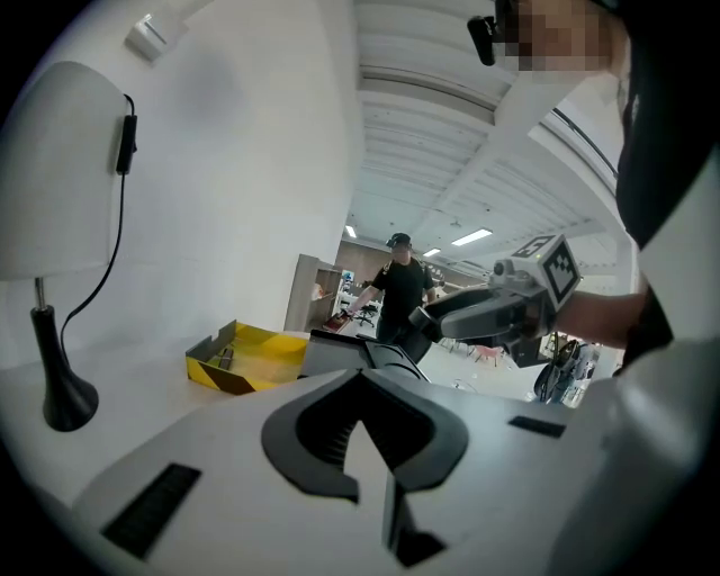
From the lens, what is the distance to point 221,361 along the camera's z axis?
0.258 meters

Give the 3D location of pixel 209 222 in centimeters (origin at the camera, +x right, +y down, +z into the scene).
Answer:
(-41.5, -18.5, 36.6)

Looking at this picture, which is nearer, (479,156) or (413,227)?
(479,156)

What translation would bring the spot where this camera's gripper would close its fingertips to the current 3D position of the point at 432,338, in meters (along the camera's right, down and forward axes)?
(0.077, 0.004, 0.072)

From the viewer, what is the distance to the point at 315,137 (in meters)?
0.728

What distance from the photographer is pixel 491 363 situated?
11.298 feet

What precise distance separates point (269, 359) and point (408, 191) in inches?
123.80

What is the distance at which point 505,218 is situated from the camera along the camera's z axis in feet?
7.620

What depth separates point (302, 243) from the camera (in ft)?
3.361

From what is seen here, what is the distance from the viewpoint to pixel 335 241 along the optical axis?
182.5cm

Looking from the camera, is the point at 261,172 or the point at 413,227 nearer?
the point at 261,172

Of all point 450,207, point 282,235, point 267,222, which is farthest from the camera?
point 450,207

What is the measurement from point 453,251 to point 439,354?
9.505 feet

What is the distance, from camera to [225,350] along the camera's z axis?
297 millimetres

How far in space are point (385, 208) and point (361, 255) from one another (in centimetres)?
139.9

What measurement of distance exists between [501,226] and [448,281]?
2018 mm

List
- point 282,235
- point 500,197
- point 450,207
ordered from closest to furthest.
point 282,235 → point 500,197 → point 450,207

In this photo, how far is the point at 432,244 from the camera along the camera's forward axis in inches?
163.09

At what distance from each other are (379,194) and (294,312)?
9.480ft

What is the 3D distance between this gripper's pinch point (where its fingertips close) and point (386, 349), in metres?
0.350

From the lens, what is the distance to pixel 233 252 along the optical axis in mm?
495

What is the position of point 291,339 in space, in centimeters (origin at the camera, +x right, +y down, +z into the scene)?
(-17.4, 13.3, 41.7)

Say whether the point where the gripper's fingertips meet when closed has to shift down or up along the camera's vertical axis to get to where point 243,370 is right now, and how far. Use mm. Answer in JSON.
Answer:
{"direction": "down", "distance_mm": 113}

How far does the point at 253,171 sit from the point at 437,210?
10.170ft

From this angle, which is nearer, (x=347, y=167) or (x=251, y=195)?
(x=251, y=195)

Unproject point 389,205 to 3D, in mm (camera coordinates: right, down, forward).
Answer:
(649, -1740, 3316)

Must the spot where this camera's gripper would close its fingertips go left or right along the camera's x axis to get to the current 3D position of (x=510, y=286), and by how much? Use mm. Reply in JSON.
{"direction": "right", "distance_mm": 177}
